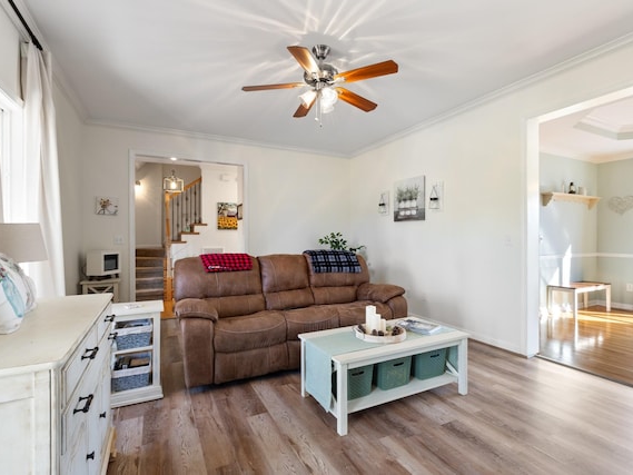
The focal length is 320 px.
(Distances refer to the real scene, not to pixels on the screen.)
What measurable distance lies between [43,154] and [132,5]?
129cm

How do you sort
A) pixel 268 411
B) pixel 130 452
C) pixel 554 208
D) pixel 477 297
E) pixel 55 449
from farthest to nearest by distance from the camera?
pixel 554 208 > pixel 477 297 > pixel 268 411 > pixel 130 452 > pixel 55 449

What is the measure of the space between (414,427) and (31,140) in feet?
10.8

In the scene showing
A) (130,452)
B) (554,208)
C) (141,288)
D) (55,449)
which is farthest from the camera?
(141,288)

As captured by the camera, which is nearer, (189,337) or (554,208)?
(189,337)

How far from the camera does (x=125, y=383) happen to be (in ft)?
7.73

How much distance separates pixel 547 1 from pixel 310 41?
1559 millimetres

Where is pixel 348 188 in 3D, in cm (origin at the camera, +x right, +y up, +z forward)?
(58, 89, 586)

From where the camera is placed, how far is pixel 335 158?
5.72 metres

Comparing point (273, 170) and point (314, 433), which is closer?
point (314, 433)

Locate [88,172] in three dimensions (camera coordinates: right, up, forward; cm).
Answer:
(-285, 81, 403)

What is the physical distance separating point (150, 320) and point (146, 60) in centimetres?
214

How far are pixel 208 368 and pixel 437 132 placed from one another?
144 inches

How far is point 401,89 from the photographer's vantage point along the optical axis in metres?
3.25

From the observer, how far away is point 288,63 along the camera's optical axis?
110 inches

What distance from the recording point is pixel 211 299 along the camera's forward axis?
10.2 feet

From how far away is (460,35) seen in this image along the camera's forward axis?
2373 millimetres

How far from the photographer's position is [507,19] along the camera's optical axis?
2204mm

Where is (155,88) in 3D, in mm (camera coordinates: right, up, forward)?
(-1606, 1483, 3210)

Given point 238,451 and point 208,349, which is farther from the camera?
point 208,349

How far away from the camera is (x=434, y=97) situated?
344 cm

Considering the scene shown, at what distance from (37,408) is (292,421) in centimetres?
159

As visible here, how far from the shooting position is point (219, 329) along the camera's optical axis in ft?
8.53
